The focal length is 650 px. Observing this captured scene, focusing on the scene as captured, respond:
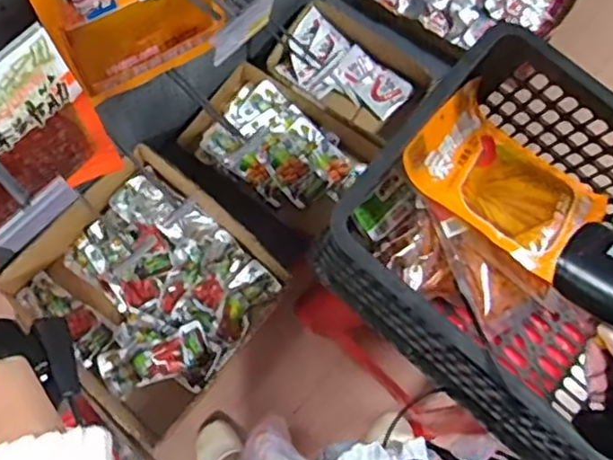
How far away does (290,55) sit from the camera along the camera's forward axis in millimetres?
1227

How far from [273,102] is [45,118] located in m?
0.728

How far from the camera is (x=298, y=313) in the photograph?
1.328 metres

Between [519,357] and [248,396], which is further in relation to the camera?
[248,396]

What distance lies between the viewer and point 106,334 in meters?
1.127

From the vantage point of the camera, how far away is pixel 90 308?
113.3 cm

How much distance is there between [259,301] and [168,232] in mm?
204

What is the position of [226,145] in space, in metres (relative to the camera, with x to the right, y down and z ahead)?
(-0.151, -0.160, 1.205)

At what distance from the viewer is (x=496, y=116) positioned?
911 millimetres

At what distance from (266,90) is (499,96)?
502 millimetres

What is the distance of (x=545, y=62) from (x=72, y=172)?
548 mm

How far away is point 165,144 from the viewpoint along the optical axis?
1.167 metres

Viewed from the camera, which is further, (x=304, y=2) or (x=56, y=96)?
(x=304, y=2)

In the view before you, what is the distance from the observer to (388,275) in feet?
2.247

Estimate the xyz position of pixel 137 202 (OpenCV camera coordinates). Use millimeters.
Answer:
(-306, -51, 1158)

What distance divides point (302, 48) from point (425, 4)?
0.289 meters

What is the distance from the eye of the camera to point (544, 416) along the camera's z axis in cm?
68.1

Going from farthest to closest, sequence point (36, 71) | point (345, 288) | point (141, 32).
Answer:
point (345, 288), point (141, 32), point (36, 71)

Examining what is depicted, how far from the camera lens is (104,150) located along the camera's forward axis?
71.1 centimetres

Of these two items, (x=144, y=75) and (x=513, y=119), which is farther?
(x=513, y=119)

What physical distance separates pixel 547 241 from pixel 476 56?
24.2cm

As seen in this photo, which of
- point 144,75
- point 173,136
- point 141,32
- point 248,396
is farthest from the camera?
point 248,396

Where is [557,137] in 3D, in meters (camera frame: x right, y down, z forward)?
(0.323, -0.124, 0.868)
